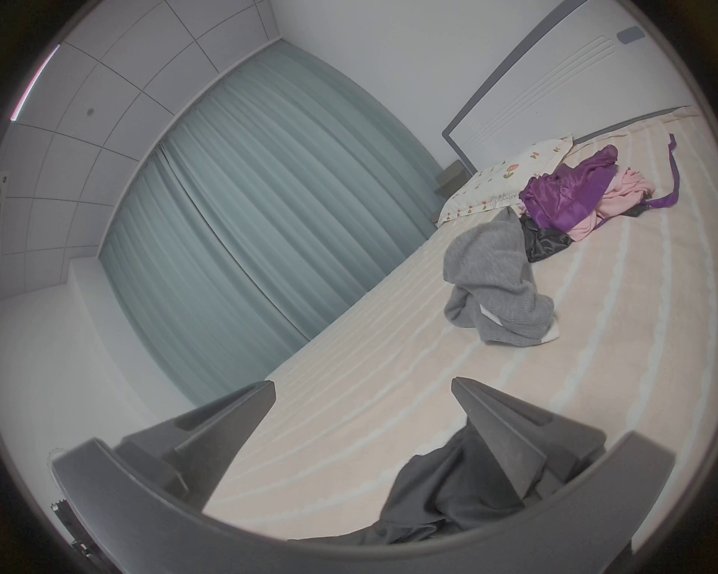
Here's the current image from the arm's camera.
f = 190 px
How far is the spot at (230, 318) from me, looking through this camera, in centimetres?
140.1

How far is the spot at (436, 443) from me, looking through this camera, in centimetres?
17.7

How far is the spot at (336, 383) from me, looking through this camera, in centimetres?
47.6

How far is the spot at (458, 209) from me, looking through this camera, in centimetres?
87.3

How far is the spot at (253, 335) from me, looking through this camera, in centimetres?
142.9

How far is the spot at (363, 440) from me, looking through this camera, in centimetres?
25.2

